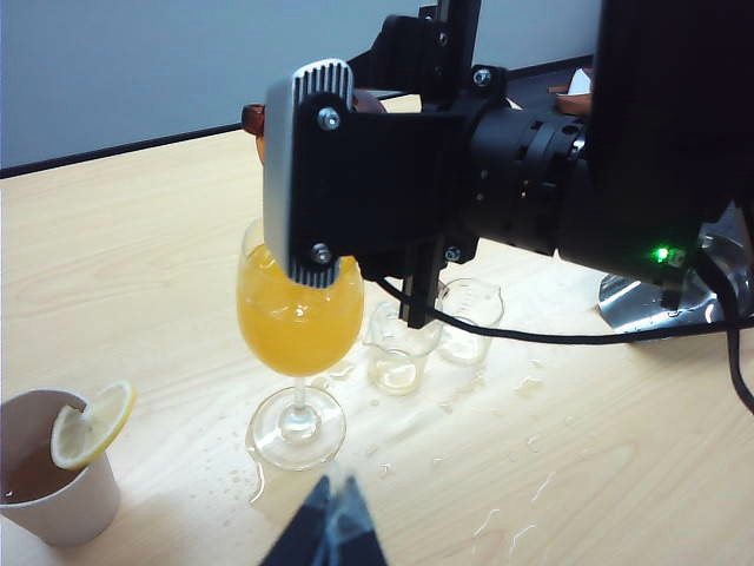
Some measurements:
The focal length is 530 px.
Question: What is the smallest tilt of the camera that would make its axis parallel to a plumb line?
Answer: 44 deg

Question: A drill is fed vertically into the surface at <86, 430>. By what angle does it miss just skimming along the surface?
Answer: 58 deg

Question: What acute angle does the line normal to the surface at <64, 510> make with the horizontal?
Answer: 7 deg

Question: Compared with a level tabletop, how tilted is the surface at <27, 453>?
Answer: 77 deg

